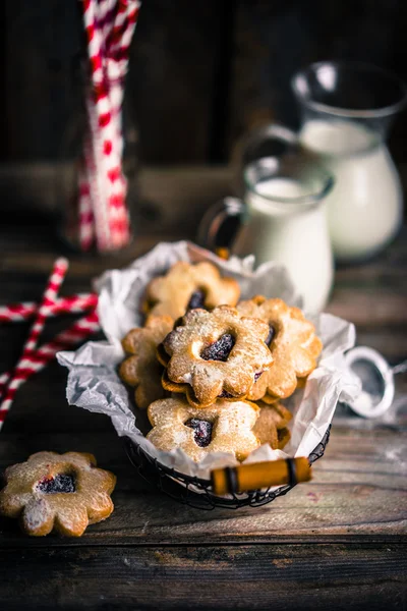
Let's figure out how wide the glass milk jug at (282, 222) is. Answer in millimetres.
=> 95
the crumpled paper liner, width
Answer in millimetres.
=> 177
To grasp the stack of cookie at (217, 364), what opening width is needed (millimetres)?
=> 120
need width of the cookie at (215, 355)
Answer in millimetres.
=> 63
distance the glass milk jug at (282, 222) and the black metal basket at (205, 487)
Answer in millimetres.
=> 213
